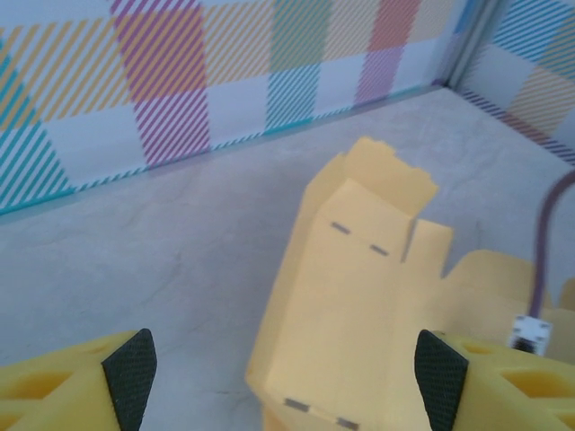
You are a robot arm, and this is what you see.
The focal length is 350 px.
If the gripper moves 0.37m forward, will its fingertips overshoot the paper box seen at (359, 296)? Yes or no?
yes
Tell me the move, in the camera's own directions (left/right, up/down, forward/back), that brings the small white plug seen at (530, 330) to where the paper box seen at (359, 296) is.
left 0.102m; up 0.009m; forward 0.064m
